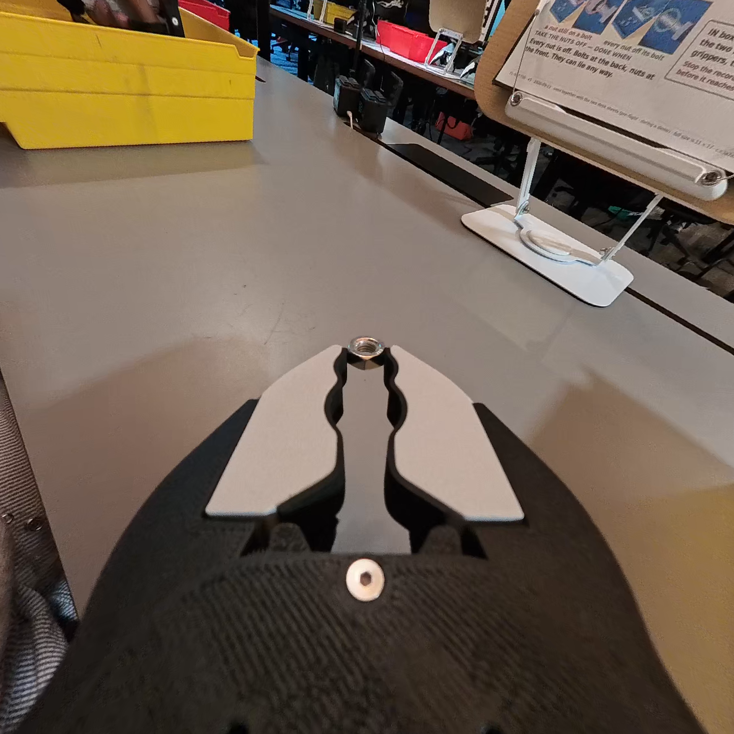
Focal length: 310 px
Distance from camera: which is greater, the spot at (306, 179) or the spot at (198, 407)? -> spot at (306, 179)
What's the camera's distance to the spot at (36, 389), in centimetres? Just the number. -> 17.1
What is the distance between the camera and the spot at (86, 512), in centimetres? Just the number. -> 14.1
